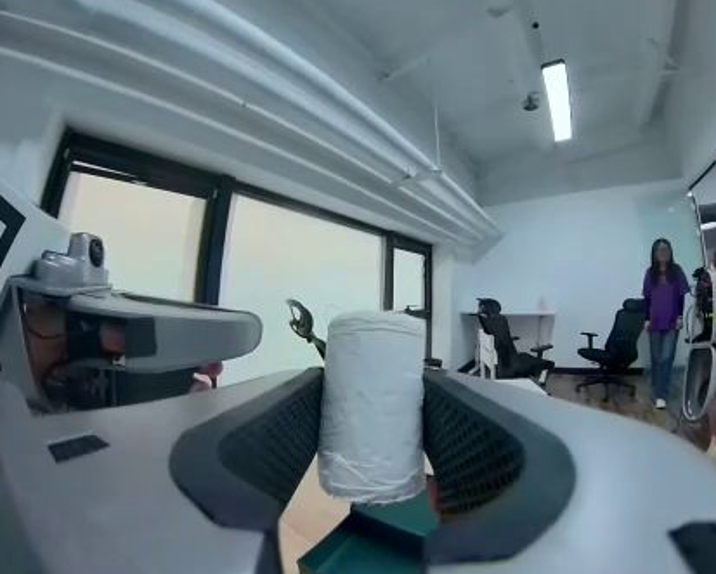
**What is the distance between the camera and pixel (456, 326)?
A: 5.69 m
B: 3.34 m
C: 1.96 m
D: 9.72 m**
B

**What is the distance between the camera and pixel (422, 61)?
A: 2.65 m
B: 1.67 m**
B

**What is the distance between the camera and pixel (581, 266)?
A: 2.79 m
B: 4.12 m
C: 1.89 m**
A

**What is the distance between the camera and pixel (331, 2)?
A: 0.63 m
B: 0.31 m
C: 1.25 m**
C

**What is the distance between the camera and pixel (597, 368)?
A: 8.66 m
B: 15.65 m
C: 4.79 m
D: 2.65 m**
D

**What is the distance between the camera and pixel (143, 141)?
A: 3.08 m
B: 1.70 m
C: 0.52 m
D: 0.94 m**
D

